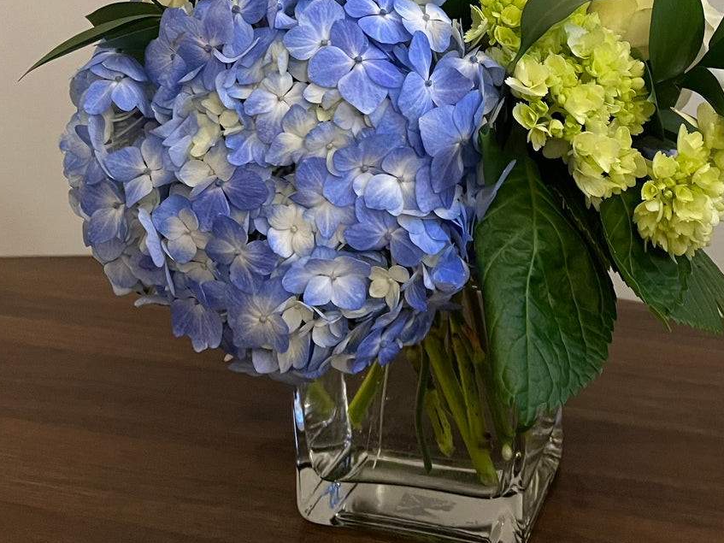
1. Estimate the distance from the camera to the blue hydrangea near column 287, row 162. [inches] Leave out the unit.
20.6
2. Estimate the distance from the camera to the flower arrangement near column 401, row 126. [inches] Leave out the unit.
20.6
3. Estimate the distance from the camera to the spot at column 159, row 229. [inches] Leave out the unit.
21.1
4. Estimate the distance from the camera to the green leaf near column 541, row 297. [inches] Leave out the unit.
20.6
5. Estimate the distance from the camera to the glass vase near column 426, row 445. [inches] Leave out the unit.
23.9
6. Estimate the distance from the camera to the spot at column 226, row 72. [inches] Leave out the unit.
20.8
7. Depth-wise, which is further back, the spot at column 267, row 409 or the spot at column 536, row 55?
spot at column 267, row 409
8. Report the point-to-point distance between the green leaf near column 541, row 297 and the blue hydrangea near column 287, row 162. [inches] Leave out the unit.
4.1
